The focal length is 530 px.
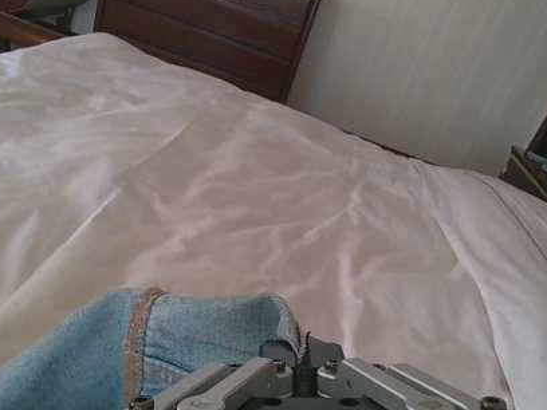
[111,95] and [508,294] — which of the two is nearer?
[508,294]

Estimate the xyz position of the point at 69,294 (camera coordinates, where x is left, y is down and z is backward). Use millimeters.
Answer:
(226, 99, -573)

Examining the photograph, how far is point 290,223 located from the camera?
0.910m

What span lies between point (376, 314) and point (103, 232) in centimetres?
39.1

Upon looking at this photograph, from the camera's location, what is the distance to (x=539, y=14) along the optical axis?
3.017 metres

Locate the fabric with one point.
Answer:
[52, 403]

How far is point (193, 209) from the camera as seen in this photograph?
825mm

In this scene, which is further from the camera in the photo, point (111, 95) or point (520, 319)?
point (111, 95)

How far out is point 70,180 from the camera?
2.507 feet

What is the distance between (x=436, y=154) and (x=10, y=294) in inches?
125.63

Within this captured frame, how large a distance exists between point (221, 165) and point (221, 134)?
153mm

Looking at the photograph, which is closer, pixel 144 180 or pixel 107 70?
pixel 144 180

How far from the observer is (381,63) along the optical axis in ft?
10.651

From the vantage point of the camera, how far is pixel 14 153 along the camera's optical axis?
793 mm

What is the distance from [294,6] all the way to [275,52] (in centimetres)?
25.4

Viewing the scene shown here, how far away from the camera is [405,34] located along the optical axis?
316.2 centimetres

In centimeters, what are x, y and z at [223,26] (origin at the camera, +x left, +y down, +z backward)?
(26.9, -95.1, -283.5)

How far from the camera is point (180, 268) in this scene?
0.677 m
